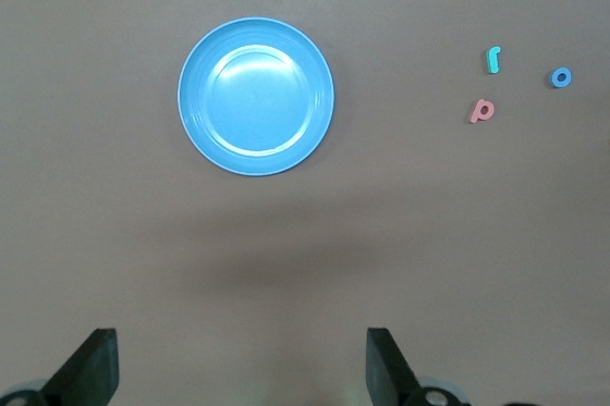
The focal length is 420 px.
how far between the blue plate at 256,91 and the pink letter at 483,110
Give it in inches. 11.9
Let's figure out how wide the blue plate is. Give it in inches. 7.8
Guess how far the blue plate is from the lens. Give it in inches. 21.7
